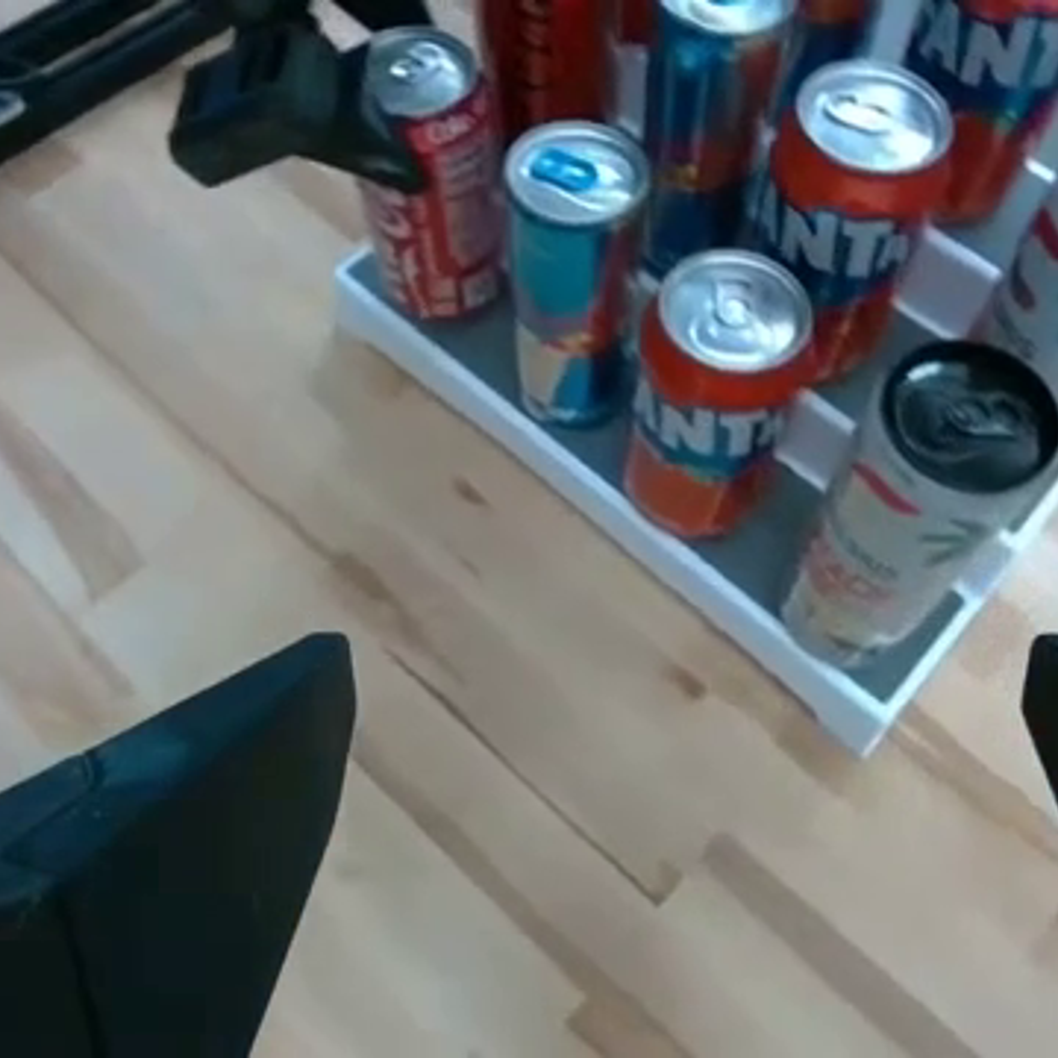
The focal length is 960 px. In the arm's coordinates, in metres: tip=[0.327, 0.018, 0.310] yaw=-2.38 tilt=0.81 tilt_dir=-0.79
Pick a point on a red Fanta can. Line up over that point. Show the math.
Red Fanta can: at (841, 201)
Spot straight below the gripper: (668, 903)
Error right in the image ≈ 0.061 m
Error up in the image ≈ 0.212 m
Image right, in the arm's axes = (cos(yaw), sin(yaw)) = (cos(-2.38), sin(-2.38)) = (-0.724, -0.690)
Image up, in the arm's axes = (-sin(yaw), cos(yaw)) = (0.690, -0.724)
Move = error right · image right + error up · image up = 0.061 · (-0.724, -0.690) + 0.212 · (0.690, -0.724) = (0.102, -0.196) m
Target = tip + move = (0.327, 0.018) + (0.102, -0.196) = (0.429, -0.178) m
Distance to move = √(0.102² + (-0.196)²) = 0.221 m
Lined up before moving (within 0.02 m)? 0.221 ≥ 0.02, so no
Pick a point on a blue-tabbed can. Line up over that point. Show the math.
Blue-tabbed can: at (574, 163)
Spot straight below the gripper: (668, 903)
Error right in the image ≈ -0.033 m
Error up in the image ≈ 0.240 m
Image right, in the arm's axes = (cos(yaw), sin(yaw)) = (cos(-2.38), sin(-2.38)) = (-0.724, -0.690)
Image up, in the arm's axes = (-sin(yaw), cos(yaw)) = (0.690, -0.724)
Move = error right · image right + error up · image up = -0.033 · (-0.724, -0.690) + 0.240 · (0.690, -0.724) = (0.189, -0.151) m
Target = tip + move = (0.327, 0.018) + (0.189, -0.151) = (0.516, -0.133) m
Distance to move = √(0.189² + (-0.151)²) = 0.242 m
Lined up before moving (within 0.02 m)? 0.242 ≥ 0.02, so no
